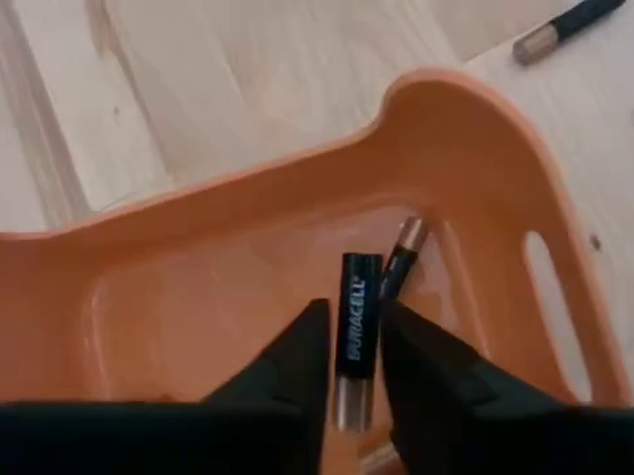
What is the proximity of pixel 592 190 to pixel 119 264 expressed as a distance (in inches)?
8.13

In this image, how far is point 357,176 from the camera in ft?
0.572

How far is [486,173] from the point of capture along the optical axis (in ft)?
0.415

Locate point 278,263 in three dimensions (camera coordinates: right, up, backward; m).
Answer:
(-0.017, -0.012, -0.190)

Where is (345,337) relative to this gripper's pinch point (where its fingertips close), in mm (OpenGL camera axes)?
(-4, -5, 6)

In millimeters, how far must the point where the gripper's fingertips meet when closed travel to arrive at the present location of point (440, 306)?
77

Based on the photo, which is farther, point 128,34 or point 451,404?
point 128,34

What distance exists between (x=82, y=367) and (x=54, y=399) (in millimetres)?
18

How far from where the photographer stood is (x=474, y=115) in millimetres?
113

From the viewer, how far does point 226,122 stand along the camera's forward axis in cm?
20.5

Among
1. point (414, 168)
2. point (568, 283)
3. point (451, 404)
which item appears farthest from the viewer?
point (414, 168)

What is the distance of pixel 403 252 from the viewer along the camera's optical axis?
0.175 metres

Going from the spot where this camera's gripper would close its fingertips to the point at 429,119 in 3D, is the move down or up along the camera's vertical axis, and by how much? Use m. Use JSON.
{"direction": "up", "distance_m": 0.055}

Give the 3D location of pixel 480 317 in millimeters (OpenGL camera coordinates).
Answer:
(65, -32, -171)

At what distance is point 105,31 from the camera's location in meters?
0.224

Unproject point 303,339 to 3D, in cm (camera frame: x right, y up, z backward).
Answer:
(-0.3, -1.9, -7.9)

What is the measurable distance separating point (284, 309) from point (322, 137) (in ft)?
0.258

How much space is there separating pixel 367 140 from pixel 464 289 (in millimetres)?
76

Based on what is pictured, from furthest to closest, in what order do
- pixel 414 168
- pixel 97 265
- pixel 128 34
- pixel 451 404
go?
pixel 128 34
pixel 97 265
pixel 414 168
pixel 451 404

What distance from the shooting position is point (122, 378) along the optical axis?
198 millimetres

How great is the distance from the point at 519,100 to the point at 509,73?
0.013 m

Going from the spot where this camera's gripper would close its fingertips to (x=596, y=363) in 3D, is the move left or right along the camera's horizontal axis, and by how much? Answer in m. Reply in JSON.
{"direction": "right", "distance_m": 0.056}

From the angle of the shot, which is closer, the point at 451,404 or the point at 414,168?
the point at 451,404

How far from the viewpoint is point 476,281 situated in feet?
0.567

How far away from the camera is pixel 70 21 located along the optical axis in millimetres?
229

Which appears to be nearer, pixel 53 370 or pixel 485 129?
pixel 485 129

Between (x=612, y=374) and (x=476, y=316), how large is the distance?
0.247 ft
